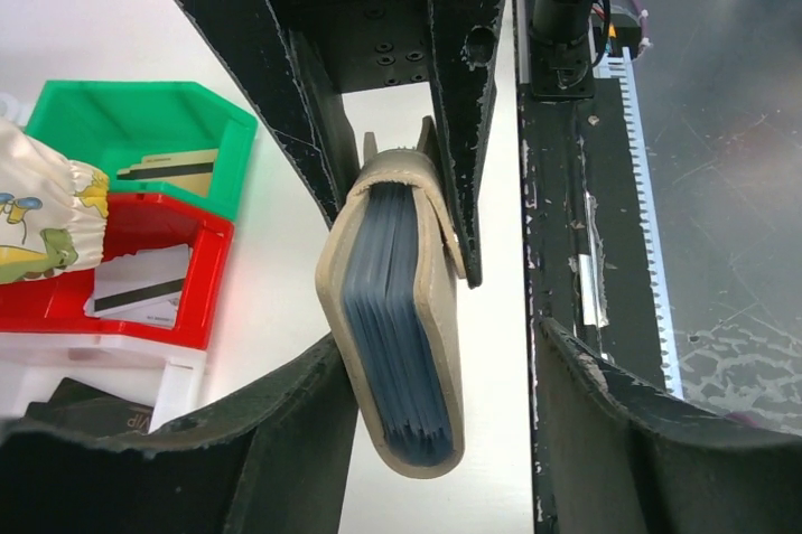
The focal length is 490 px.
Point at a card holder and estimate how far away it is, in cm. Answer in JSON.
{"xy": [390, 269], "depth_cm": 11.7}
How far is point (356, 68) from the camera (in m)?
0.165
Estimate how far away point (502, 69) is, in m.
0.551
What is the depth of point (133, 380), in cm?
41.5
